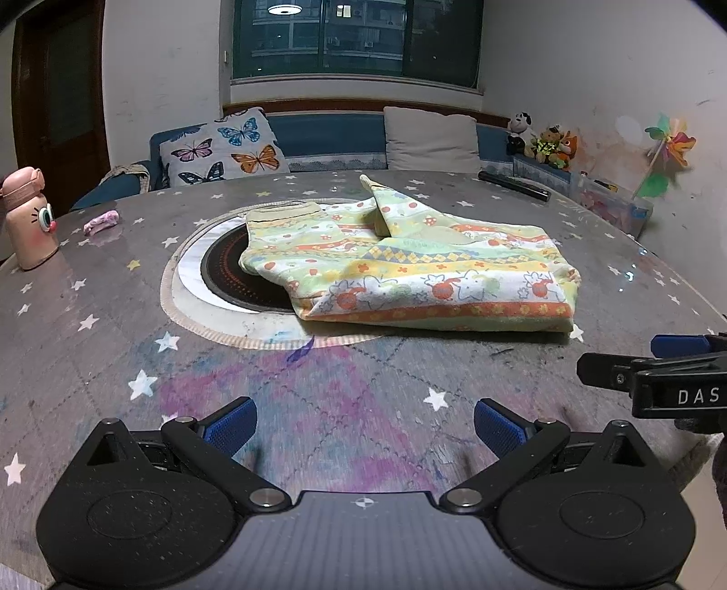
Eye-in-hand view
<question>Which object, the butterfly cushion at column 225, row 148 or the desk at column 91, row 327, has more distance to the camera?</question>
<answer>Farther: the butterfly cushion</answer>
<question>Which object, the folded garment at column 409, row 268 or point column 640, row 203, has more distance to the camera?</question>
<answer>Farther: point column 640, row 203</answer>
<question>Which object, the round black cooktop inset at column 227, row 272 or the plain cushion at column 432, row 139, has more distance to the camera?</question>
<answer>Farther: the plain cushion</answer>
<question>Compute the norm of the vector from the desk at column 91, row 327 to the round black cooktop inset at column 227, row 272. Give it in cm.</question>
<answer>Estimated: 14.8cm.</answer>
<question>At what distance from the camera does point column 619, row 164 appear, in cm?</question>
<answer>I'd estimate 129.8cm.</answer>
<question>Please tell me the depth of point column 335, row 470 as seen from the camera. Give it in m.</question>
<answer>It's 0.160m away.</answer>
